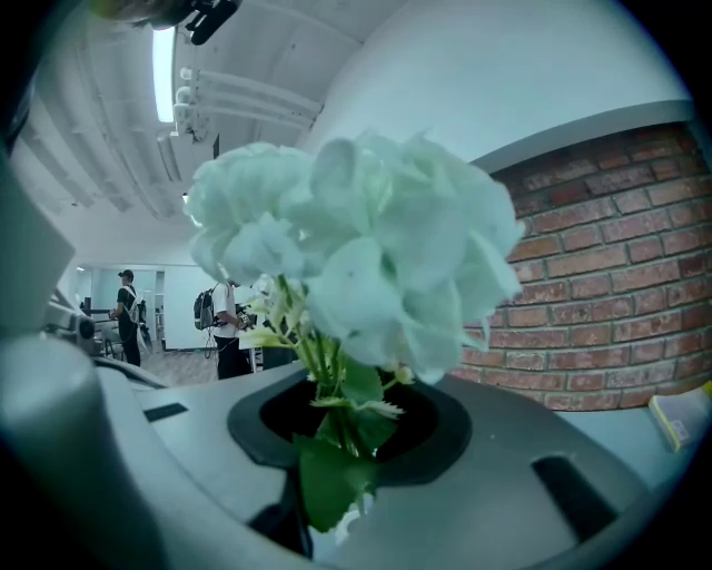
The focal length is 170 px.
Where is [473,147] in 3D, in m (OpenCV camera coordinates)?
(0.299, -0.332, 0.304)

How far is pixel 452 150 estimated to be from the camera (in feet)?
1.153

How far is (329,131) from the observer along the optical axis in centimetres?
95.8

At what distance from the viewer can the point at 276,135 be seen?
163.9cm

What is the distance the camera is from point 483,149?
0.286 metres

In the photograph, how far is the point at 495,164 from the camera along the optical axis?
306mm

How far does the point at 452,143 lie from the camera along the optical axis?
0.347 metres

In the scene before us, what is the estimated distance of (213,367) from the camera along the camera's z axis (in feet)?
7.440

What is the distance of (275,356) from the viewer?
3.299 feet

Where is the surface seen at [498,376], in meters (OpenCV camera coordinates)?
(0.418, 0.282, 0.356)
